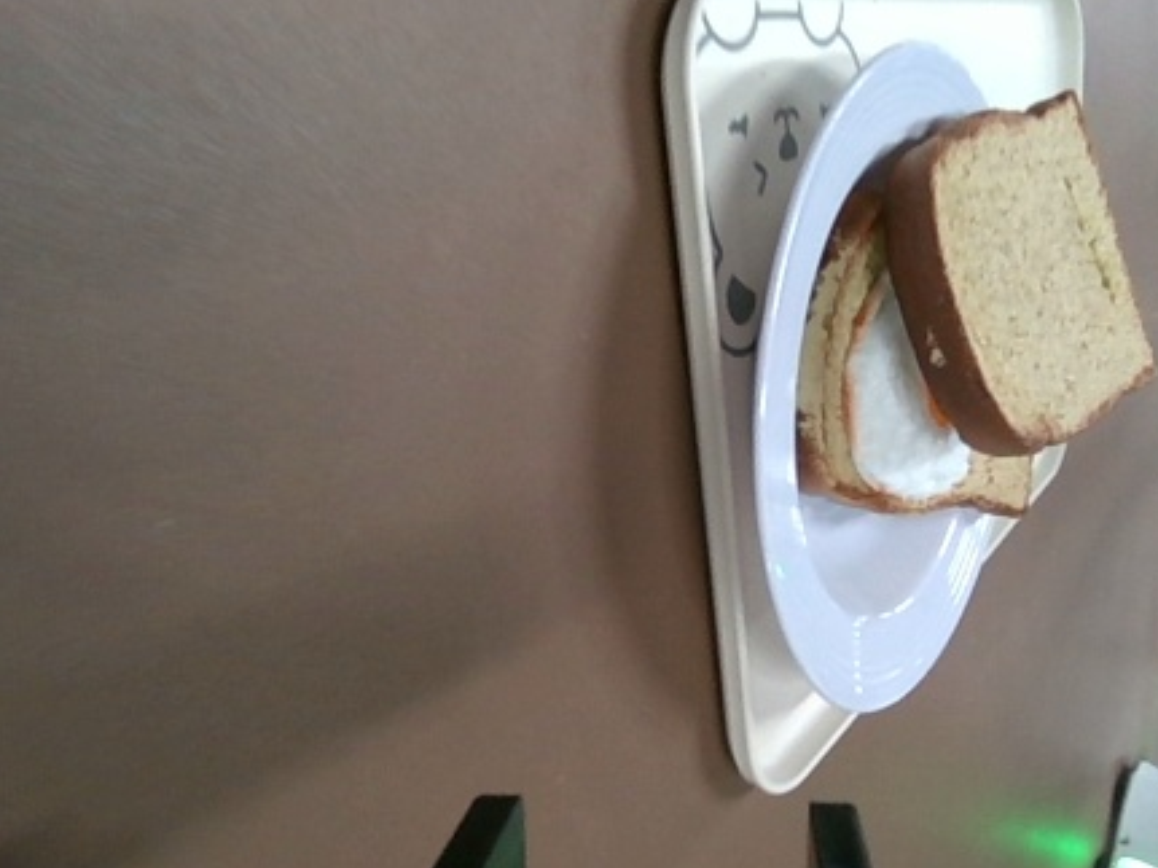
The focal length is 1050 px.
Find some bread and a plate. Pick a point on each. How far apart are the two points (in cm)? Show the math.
Bread: at (1006, 256), depth: about 33.5 cm
Plate: at (869, 587), depth: about 38.7 cm
Offset in the image plane: about 11.7 cm
Depth offset = 38.7 - 33.5 = 5.2 cm
Straight-line distance = sqrt(offset in the image plane^2 + depth offset^2) = sqrt(11.7^2 + 5.2^2) = 12.8 cm
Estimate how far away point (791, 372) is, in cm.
28.8
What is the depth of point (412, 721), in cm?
23.0
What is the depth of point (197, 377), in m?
0.179
